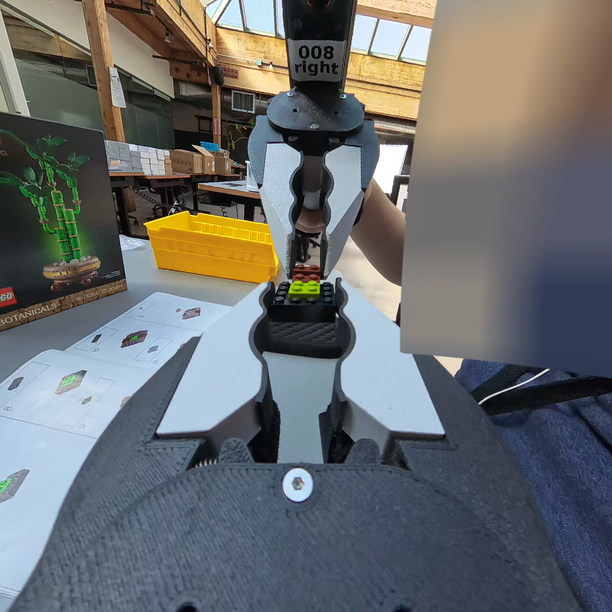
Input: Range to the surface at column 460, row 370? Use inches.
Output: 12.0 in
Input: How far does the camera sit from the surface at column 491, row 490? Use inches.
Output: 2.1 in
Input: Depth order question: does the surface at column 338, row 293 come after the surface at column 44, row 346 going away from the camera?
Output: Nope
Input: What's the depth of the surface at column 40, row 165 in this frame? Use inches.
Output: 13.0 in
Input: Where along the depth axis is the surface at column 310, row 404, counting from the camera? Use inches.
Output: 12.7 in
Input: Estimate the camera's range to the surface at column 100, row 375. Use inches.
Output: 11.7 in
